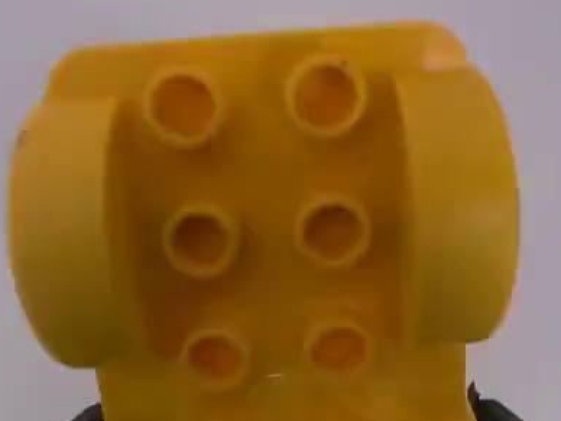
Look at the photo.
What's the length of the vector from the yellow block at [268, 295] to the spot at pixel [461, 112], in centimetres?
3.2
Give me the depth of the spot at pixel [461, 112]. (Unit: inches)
2.4
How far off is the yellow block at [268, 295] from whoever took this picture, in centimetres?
7.2
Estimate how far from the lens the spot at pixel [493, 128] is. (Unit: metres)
0.062
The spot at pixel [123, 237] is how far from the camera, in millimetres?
67
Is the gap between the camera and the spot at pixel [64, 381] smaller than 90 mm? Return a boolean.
false
